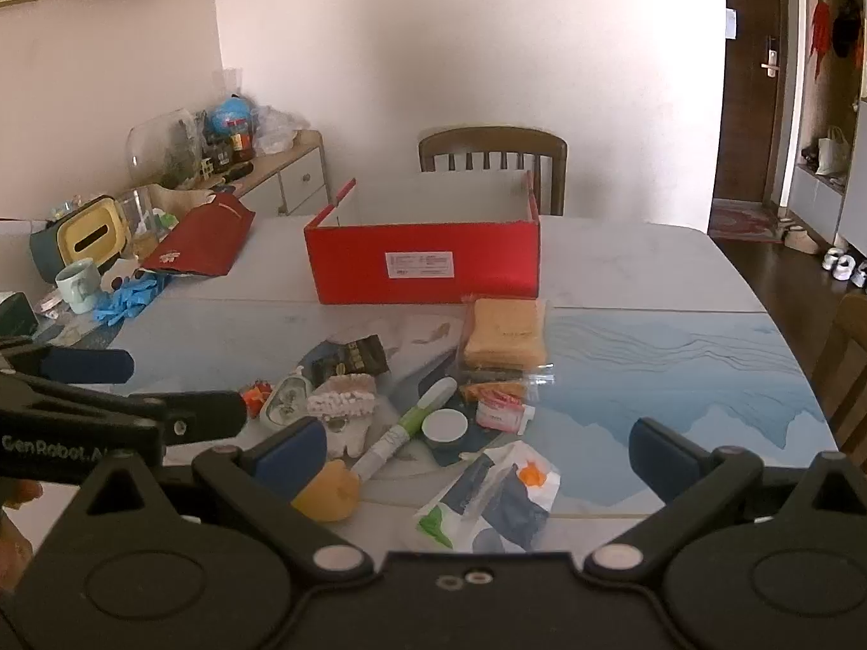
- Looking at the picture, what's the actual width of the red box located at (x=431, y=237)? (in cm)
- About 27.5 centimetres, judging by the image.
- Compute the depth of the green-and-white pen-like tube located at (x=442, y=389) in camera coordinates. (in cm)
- Looks like 42.2 centimetres.
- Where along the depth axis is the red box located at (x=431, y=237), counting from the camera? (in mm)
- Somewhere near 523 millimetres.
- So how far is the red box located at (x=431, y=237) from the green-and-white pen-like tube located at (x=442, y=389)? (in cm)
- Roughly 18.4 centimetres in a straight line.
